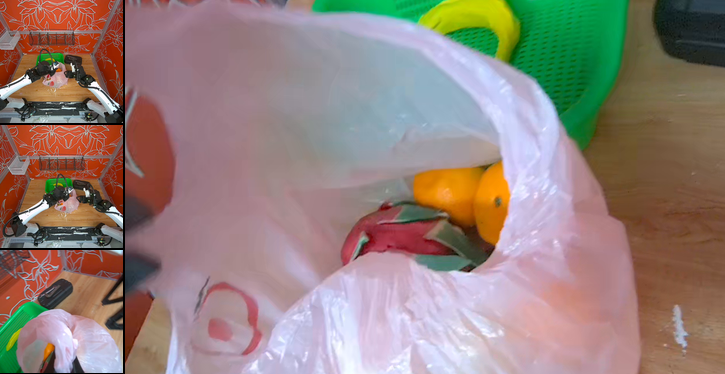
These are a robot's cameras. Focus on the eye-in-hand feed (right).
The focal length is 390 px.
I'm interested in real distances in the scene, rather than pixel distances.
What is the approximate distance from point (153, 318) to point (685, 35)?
0.770 meters

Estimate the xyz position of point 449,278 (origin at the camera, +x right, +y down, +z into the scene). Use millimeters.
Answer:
(12, 40, 177)

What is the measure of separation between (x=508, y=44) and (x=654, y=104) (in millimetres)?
164

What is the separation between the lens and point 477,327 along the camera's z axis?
16.0cm

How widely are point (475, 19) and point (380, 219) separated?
0.855 ft

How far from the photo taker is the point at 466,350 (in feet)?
0.524

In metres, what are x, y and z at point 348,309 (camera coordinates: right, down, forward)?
(-0.037, 0.058, 0.194)

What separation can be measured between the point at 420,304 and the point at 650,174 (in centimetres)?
23.9

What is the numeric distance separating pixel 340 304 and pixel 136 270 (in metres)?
0.090

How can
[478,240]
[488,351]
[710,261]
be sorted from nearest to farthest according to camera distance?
[488,351]
[710,261]
[478,240]

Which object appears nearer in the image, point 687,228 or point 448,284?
point 448,284

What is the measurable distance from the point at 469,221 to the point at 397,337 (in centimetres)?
18.0

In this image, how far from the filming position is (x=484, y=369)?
0.513ft

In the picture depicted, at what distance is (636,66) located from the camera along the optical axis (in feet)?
1.168

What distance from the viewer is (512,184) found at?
7.27 inches

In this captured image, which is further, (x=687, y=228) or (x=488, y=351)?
(x=687, y=228)

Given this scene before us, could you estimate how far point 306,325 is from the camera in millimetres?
202

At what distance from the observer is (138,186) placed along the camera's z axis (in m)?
0.694

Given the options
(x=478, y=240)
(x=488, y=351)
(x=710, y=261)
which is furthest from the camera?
(x=478, y=240)

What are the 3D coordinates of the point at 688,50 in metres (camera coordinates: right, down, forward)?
(0.218, -0.105, 0.309)

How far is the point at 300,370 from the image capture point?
19.5cm

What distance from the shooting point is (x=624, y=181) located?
31.7 centimetres
